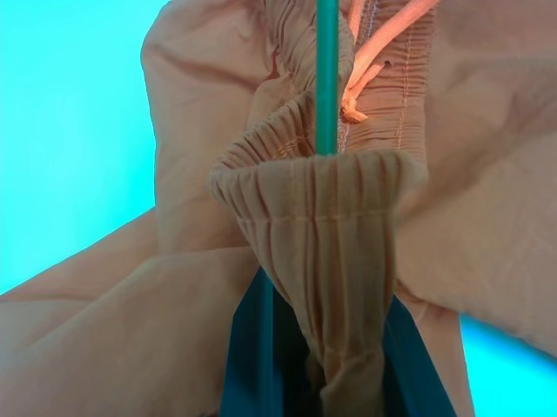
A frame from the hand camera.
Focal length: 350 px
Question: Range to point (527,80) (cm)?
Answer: 12.6 cm

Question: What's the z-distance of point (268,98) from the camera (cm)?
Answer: 12.6 cm

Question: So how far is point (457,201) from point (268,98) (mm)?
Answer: 74 mm

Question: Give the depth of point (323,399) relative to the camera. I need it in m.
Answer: 0.060 m

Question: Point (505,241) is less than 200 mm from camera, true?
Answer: yes

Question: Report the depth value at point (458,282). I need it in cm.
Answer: 10.0 cm

